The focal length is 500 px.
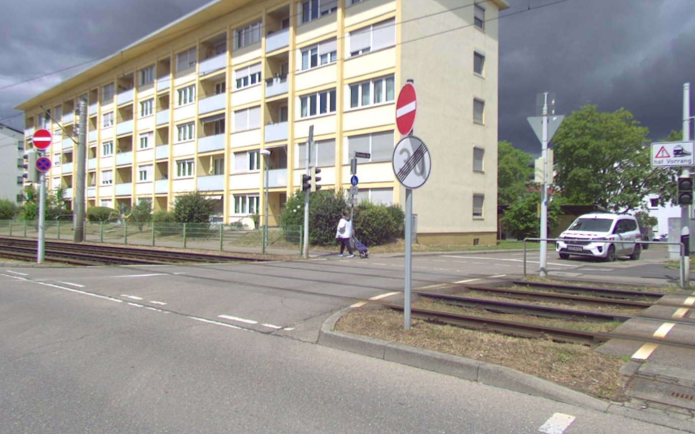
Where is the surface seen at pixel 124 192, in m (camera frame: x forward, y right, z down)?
(42.25, -19.17, -2.03)

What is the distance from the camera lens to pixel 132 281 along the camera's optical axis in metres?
10.5

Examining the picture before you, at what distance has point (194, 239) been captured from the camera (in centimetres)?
2702

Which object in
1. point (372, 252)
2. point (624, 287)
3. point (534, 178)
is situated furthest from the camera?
point (372, 252)

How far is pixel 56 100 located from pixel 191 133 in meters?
29.2

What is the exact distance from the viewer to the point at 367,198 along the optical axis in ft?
80.2

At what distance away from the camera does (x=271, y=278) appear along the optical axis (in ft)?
36.6

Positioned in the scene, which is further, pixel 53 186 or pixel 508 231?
pixel 53 186

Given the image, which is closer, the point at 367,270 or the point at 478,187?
the point at 367,270

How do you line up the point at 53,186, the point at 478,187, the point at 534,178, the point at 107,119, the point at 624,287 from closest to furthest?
the point at 624,287, the point at 534,178, the point at 478,187, the point at 107,119, the point at 53,186

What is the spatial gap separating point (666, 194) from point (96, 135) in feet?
185

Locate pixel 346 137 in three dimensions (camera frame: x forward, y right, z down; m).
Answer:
(25.22, -0.03, -3.92)

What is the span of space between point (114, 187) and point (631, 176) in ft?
160

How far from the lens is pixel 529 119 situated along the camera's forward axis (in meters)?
12.3

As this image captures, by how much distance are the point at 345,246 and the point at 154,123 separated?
27.3 meters

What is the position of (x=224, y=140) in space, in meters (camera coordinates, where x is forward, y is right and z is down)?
(32.05, -7.97, -4.83)

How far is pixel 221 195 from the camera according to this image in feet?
106

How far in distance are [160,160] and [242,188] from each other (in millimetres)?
10855

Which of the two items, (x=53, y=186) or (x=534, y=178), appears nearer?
(x=534, y=178)

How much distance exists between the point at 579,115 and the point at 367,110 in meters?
36.7

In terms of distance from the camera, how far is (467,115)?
2732cm

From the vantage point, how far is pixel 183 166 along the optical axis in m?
36.9

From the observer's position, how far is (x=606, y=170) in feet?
166
